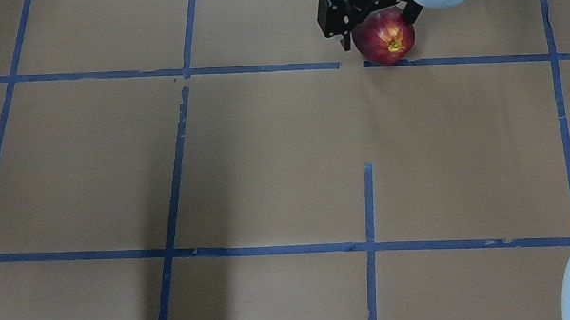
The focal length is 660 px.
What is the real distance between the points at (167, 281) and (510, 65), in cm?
50.2
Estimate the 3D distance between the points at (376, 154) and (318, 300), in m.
0.19
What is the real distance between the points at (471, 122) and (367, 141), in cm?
13.3
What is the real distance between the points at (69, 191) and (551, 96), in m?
0.62
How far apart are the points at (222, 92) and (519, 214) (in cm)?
40.6
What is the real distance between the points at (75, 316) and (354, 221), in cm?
34.1
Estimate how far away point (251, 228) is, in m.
0.80
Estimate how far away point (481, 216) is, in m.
0.80
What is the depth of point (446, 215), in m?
0.80
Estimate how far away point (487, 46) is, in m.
0.89
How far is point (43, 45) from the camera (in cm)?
92.2
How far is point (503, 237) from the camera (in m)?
0.78
